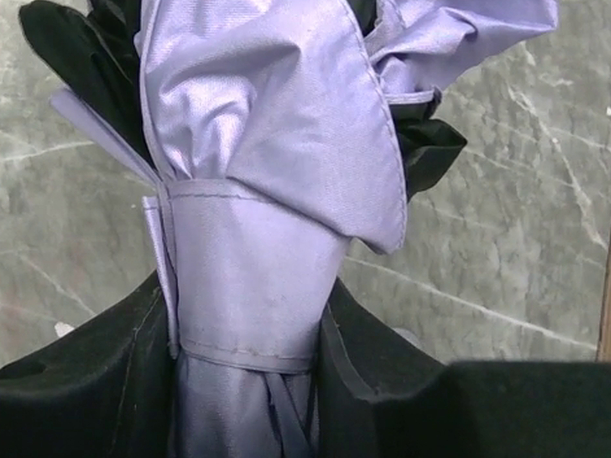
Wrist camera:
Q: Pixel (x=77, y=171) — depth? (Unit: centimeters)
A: 25.6
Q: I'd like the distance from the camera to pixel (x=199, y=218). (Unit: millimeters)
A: 93
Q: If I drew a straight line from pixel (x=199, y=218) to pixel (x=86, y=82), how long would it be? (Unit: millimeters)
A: 47
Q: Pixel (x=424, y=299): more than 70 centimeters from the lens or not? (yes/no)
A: No.
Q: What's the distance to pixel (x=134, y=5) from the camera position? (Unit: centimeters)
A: 10.5
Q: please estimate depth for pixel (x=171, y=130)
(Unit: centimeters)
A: 9.6
